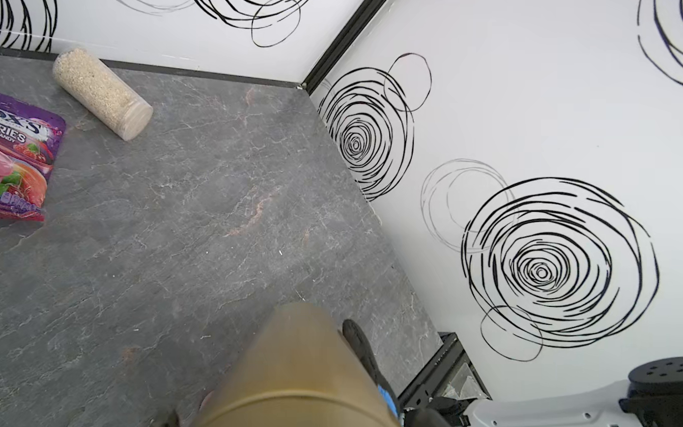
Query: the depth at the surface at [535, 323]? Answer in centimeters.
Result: Around 77.4 cm.
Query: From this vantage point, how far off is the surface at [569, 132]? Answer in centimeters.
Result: The depth is 70.3 cm.
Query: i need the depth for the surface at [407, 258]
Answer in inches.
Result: 36.0 in, roughly.
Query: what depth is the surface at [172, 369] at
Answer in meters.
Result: About 0.400 m from the camera.
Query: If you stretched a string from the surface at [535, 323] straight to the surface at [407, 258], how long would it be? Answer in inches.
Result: 11.6 in or so.
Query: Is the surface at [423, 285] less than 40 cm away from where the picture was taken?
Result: Nope
